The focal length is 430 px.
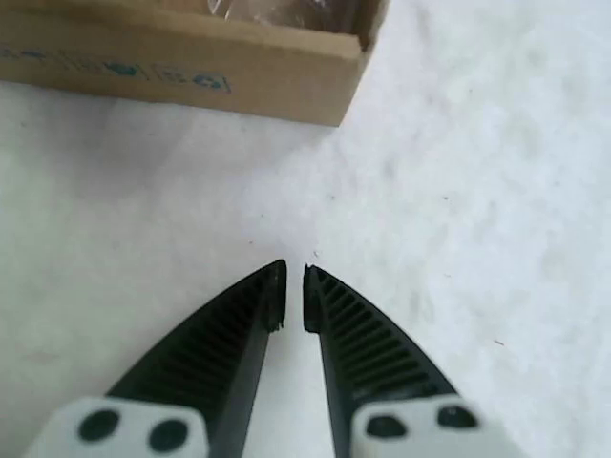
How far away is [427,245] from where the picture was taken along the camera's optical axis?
0.150 meters

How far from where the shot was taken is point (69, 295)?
0.145m

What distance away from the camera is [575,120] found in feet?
0.508

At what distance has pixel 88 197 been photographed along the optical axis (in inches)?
5.89

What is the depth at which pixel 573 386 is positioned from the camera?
0.144m

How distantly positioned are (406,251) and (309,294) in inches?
1.75

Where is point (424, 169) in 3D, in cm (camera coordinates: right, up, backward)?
(3.9, 2.1, -15.3)

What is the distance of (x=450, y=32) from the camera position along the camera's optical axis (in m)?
0.155

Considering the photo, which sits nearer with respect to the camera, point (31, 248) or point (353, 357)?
point (353, 357)

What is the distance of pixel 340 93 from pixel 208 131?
55 mm

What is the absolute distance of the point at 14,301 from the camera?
5.70 inches

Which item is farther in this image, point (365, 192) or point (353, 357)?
point (365, 192)

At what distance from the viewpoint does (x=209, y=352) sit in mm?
97

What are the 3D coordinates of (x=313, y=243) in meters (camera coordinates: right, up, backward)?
(0.000, -0.005, -0.150)

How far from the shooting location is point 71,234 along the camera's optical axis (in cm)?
14.8

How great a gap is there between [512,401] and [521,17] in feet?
0.437

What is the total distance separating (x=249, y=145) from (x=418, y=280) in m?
0.076

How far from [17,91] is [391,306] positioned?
0.151m

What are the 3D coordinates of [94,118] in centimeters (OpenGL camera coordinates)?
(-7.6, 3.8, -15.0)

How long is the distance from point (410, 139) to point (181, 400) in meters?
0.113

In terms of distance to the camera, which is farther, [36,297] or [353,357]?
[36,297]
